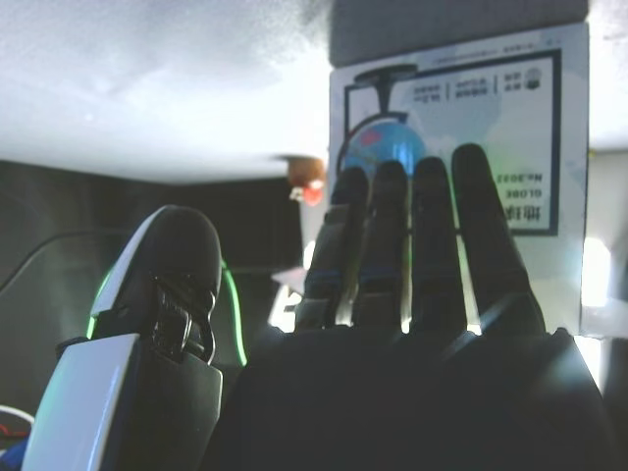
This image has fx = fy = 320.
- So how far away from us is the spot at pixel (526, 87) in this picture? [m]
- 0.17 metres
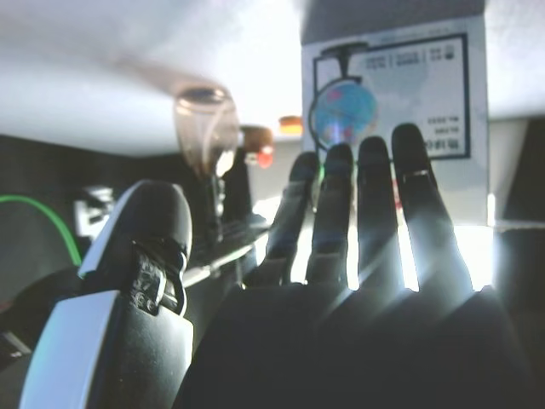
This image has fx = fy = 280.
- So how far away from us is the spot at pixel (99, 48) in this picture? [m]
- 0.25 metres
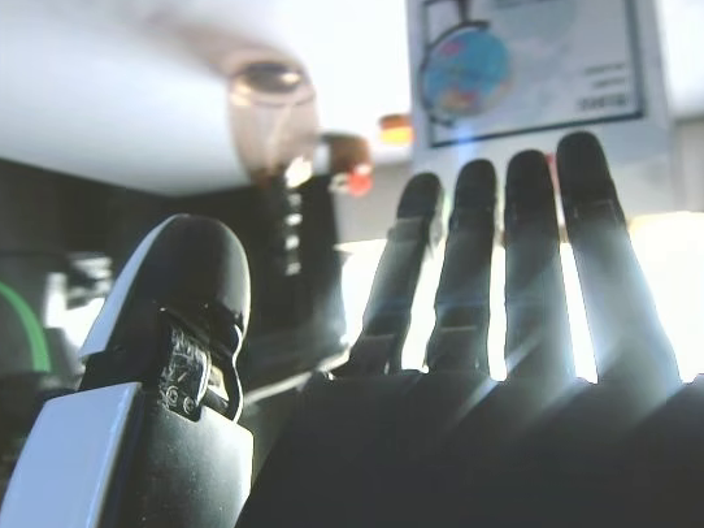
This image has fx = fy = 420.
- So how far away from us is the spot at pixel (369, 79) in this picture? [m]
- 0.40 metres
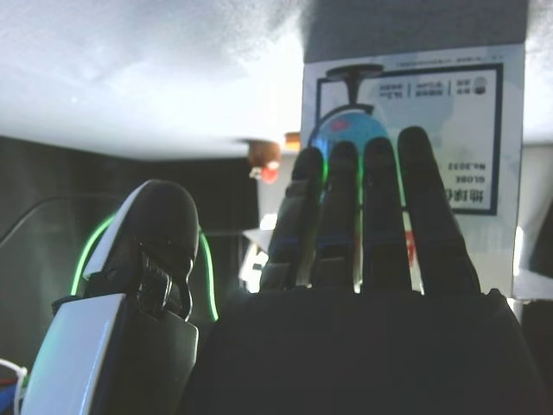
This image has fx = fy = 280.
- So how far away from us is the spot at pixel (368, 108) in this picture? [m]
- 0.20 metres
